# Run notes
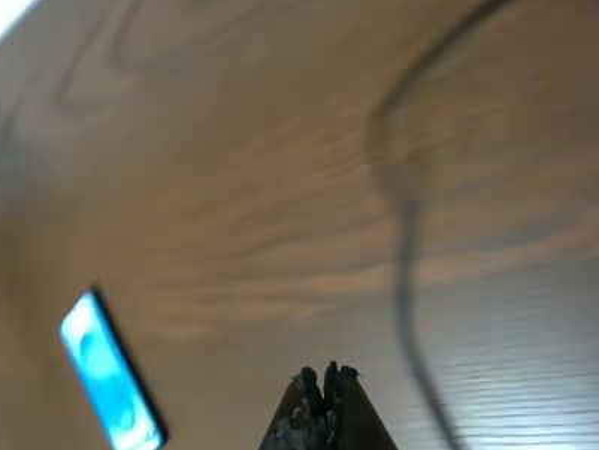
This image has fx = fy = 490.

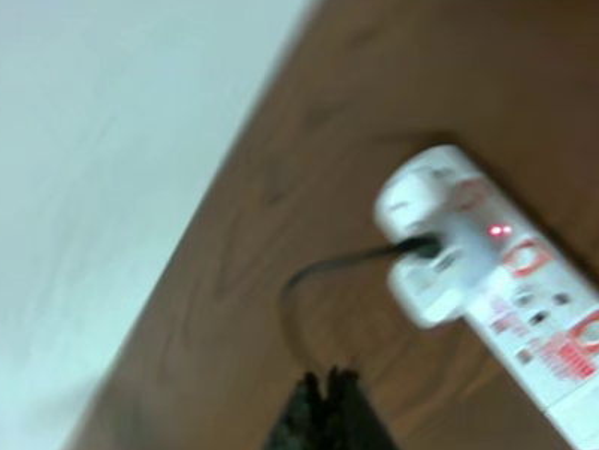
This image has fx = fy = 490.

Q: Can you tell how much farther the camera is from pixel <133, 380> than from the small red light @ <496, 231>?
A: About 43.5 cm further away.
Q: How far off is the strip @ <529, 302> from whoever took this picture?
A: Around 27.6 cm.
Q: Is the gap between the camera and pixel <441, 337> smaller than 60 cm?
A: yes
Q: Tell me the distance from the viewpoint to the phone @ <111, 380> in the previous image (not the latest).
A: It's about 44.2 cm away.
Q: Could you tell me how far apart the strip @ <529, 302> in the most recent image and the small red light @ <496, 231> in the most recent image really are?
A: roughly 4.7 cm
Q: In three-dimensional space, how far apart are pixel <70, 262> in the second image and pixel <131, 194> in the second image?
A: I'd say 11.8 cm.
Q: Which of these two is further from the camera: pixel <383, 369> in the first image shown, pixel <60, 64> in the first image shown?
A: Pixel <60, 64> in the first image shown is the more distant one.
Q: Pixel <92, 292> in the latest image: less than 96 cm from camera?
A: yes
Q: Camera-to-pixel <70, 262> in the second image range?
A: About 56.3 cm from the camera.
